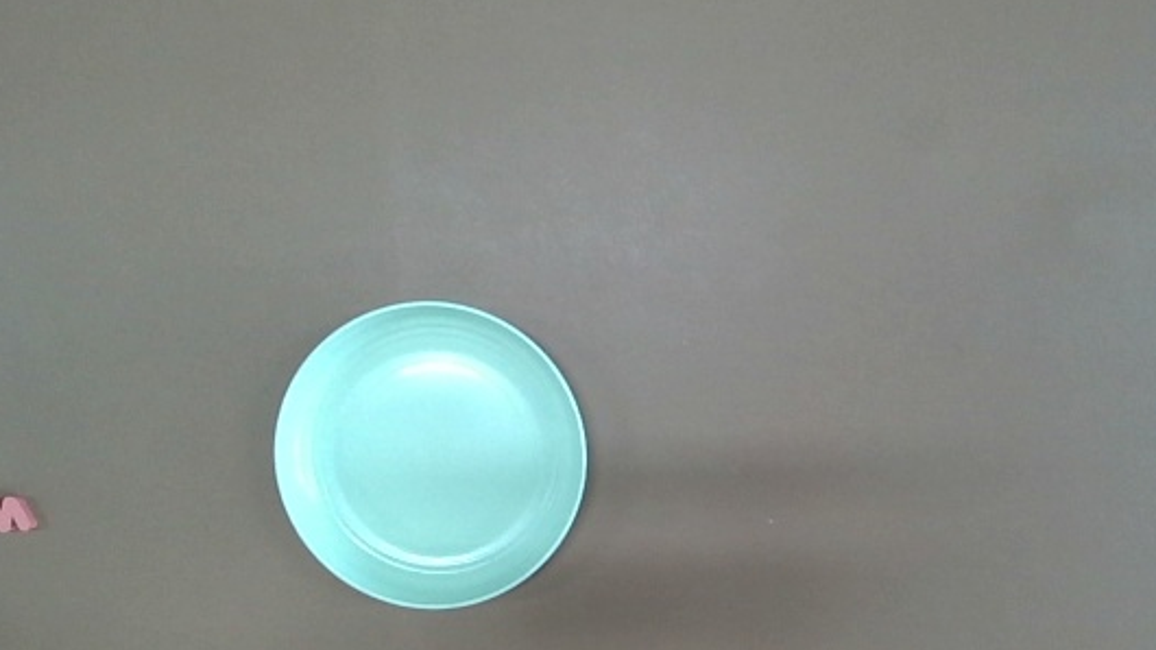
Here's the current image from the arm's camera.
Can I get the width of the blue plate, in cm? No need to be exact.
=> Close to 20 cm.
